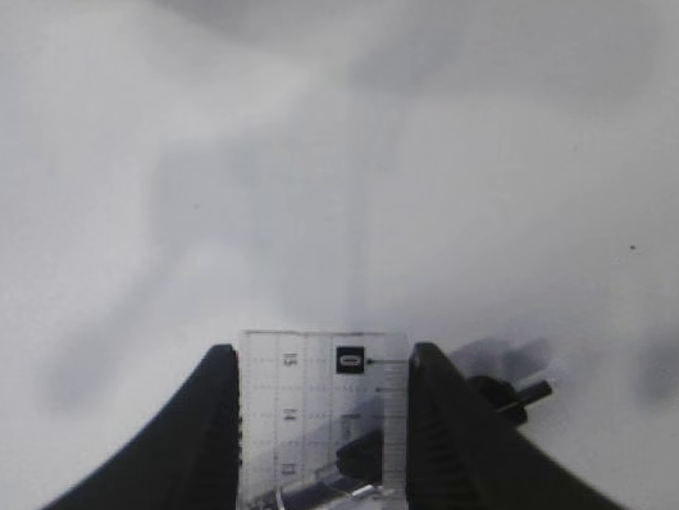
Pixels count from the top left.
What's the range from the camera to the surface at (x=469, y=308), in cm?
17.1 cm, roughly.
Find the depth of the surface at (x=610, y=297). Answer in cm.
Approximately 17.2 cm.
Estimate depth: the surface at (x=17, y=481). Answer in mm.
About 171 mm.
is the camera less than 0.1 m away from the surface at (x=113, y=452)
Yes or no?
No
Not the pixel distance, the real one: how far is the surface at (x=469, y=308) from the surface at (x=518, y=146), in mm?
~45 mm
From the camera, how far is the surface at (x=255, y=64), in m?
It's 0.161 m away.
